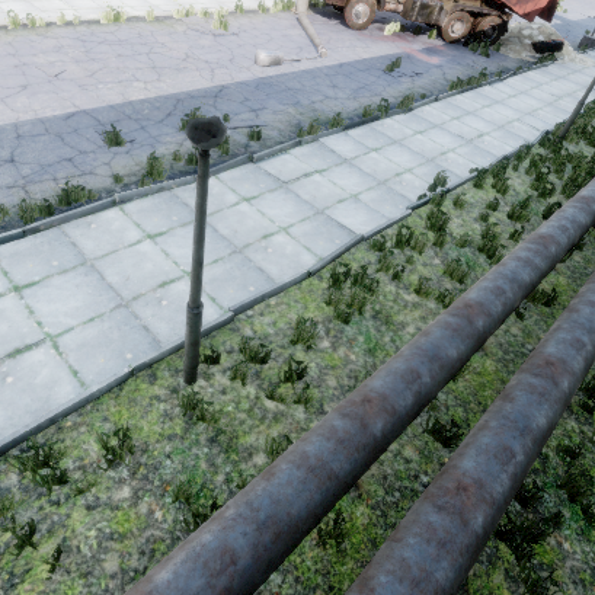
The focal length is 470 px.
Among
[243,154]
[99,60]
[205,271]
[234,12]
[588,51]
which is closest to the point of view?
[205,271]

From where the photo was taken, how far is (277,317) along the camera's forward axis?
6683mm

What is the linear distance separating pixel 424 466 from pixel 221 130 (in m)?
4.33

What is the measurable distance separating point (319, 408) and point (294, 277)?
83.0 inches

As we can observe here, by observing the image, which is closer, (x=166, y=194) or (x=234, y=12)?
(x=166, y=194)

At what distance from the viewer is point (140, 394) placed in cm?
551

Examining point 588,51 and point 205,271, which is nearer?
point 205,271

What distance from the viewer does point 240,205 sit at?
329 inches

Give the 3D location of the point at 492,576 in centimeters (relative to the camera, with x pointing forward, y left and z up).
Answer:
(494, -191, -270)

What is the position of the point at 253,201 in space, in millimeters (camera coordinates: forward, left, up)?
(8508, 819, 1817)

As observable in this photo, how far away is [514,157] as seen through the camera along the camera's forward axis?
38.4ft

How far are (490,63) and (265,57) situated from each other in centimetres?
1012

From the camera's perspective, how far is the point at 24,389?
5288 millimetres

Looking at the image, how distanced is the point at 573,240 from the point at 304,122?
261 inches

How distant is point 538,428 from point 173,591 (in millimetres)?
3498

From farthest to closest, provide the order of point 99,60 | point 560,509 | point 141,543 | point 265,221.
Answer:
point 99,60
point 265,221
point 560,509
point 141,543

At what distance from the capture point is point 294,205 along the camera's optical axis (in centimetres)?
865

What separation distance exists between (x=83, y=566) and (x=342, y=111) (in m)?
11.1

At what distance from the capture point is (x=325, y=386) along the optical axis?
6062 mm

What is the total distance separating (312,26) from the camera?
16.1m

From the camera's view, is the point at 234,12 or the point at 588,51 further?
the point at 588,51

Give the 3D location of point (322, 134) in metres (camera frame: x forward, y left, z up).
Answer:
(10.65, -0.58, 3.88)

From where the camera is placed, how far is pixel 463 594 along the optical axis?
4.78 metres
